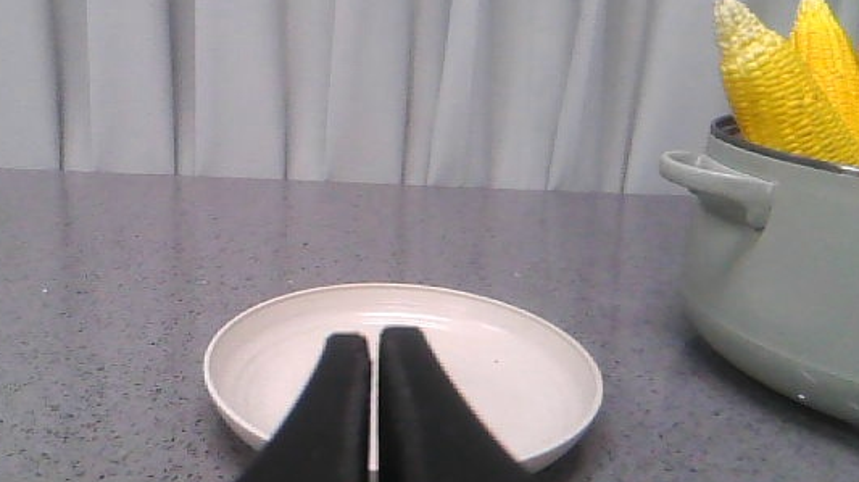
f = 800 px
### Scanning the gripper right-to-left across the camera view, does it line up with the corn after or before crossing where it is now?
before

### Is the corn's pixel x-coordinate less than half the image width?
no

